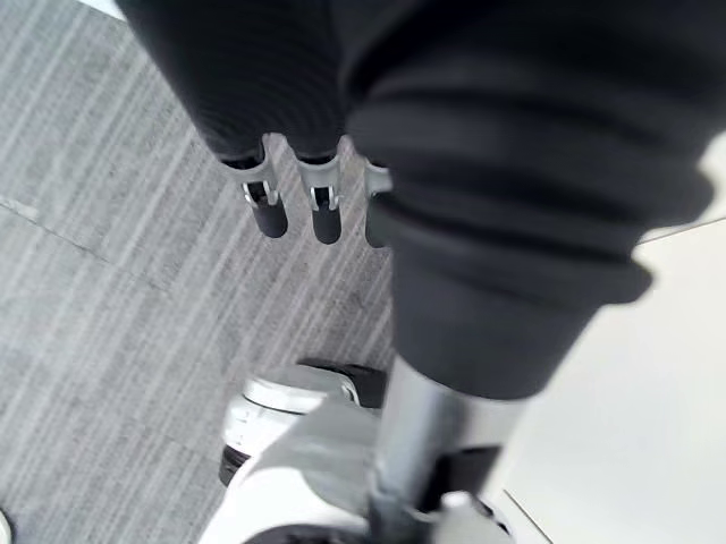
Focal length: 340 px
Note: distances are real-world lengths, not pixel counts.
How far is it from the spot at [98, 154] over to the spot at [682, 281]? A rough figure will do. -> ~82 cm
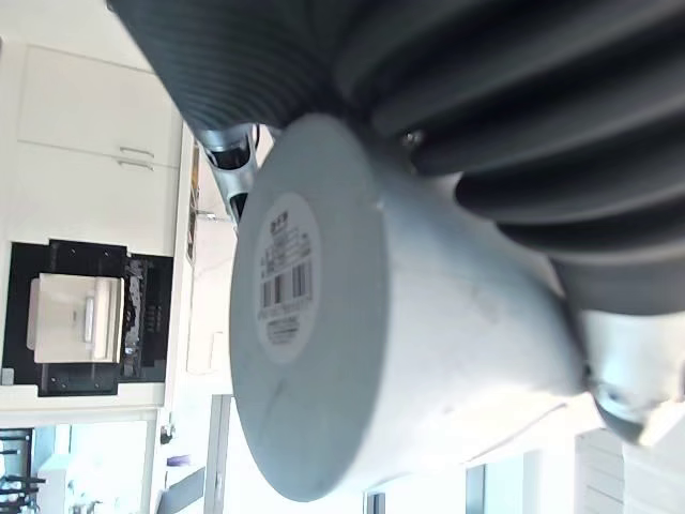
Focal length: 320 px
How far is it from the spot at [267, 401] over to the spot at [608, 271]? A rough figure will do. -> ~8 cm
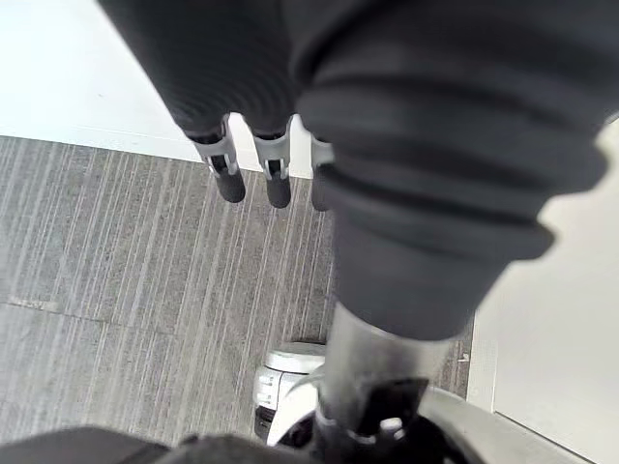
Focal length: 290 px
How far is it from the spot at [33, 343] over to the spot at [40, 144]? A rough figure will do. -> ~40 cm
